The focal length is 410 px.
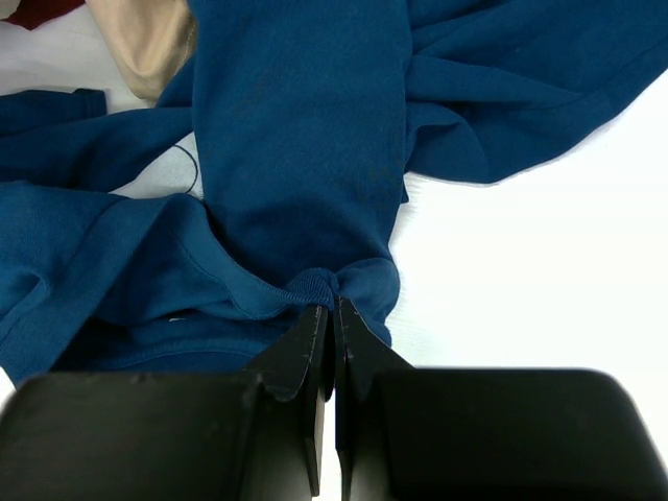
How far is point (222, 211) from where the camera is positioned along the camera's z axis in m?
0.20

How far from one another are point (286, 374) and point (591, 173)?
25.0cm

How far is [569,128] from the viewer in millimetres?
233

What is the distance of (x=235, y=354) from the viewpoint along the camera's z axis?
0.20 meters

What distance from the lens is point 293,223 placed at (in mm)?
207

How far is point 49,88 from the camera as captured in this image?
9.55 inches

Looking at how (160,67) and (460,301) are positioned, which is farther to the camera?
(460,301)

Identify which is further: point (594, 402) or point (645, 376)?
point (645, 376)

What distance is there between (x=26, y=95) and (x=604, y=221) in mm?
349

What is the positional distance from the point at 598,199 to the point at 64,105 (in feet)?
1.05

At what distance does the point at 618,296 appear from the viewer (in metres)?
0.26

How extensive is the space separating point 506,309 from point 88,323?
243 mm

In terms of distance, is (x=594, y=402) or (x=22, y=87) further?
(x=22, y=87)

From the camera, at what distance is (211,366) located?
19.6 centimetres

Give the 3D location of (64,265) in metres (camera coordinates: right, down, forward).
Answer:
(-0.113, 0.007, 0.173)

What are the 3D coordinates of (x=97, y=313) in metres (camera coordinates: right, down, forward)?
(-0.111, 0.031, 0.195)

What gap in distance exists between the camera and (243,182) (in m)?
0.20
